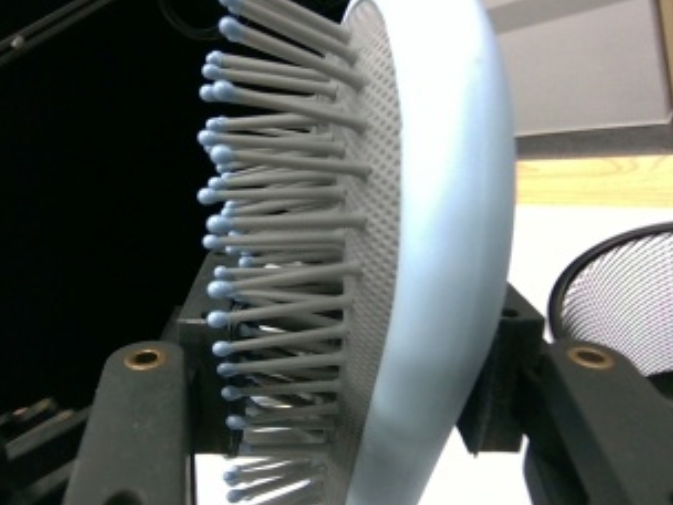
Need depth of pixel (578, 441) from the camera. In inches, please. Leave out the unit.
2.5
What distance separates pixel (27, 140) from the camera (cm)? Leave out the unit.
100.3
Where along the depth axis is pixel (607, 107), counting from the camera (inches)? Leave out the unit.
53.5
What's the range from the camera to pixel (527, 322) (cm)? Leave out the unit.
8.0
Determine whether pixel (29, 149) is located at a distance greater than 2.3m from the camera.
no
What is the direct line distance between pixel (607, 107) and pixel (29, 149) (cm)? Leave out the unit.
146.4
